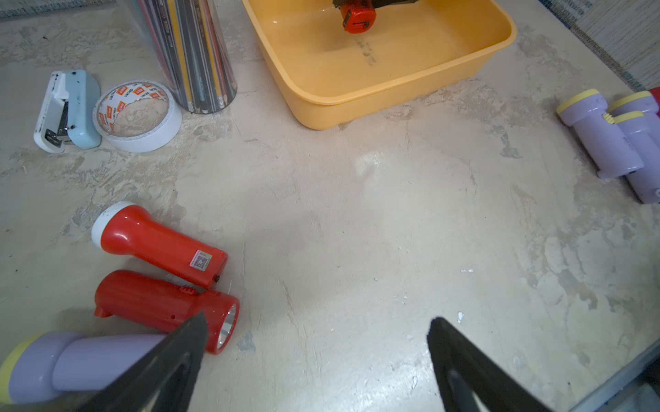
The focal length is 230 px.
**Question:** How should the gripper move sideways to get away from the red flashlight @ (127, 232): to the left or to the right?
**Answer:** right

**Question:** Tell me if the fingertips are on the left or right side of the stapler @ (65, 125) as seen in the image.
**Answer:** right

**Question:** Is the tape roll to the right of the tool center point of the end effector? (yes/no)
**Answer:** No.

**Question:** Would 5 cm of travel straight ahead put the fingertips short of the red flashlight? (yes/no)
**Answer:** Yes.

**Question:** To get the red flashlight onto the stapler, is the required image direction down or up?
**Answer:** up

